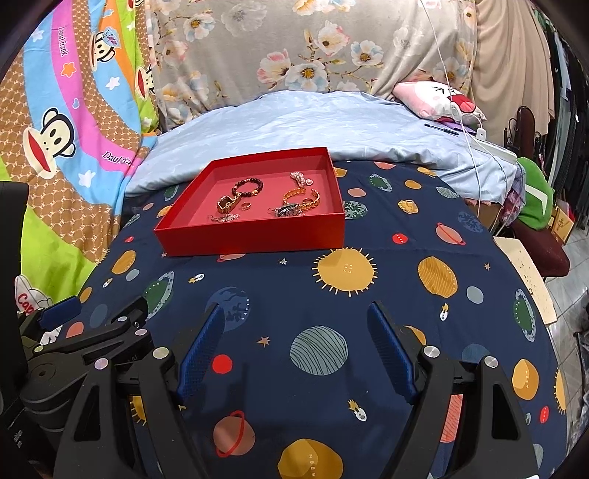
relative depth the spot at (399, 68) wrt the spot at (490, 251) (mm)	560
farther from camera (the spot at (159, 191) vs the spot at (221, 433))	spot at (159, 191)
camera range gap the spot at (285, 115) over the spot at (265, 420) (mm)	621
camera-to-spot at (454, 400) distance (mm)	123
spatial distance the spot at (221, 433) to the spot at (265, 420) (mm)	39
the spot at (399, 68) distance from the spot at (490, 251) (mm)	1100
